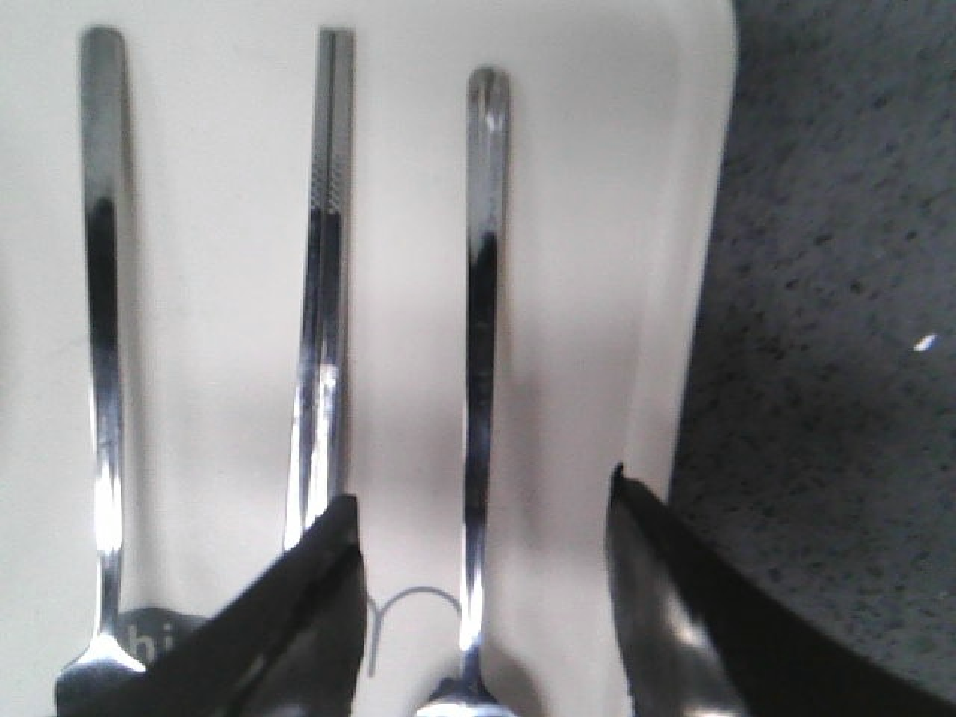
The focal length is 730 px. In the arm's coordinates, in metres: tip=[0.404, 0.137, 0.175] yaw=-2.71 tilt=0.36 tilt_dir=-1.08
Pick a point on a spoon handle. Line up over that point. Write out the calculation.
Spoon handle: pixel (480, 314)
Spot straight below the gripper: (495, 473)
Gap right in the image ≈ -0.002 m
Gap up in the image ≈ 0.038 m
Image right, in the arm's axes = (cos(yaw), sin(yaw)) = (cos(-2.71), sin(-2.71)) = (-0.908, -0.418)
Image up, in the arm's axes = (-sin(yaw), cos(yaw)) = (0.418, -0.908)
Move = gap right × image right + gap up × image up = -0.002 × (-0.908, -0.418) + 0.038 × (0.418, -0.908) = (0.018, -0.034) m
Goal = tip + move = (0.404, 0.137) + (0.018, -0.034) = (0.422, 0.103) m
Length of the move = √(0.018² + (-0.034)²) = 0.038 m
Lined up before the move (within 0.02 m)? 0.038 ≥ 0.02, so no
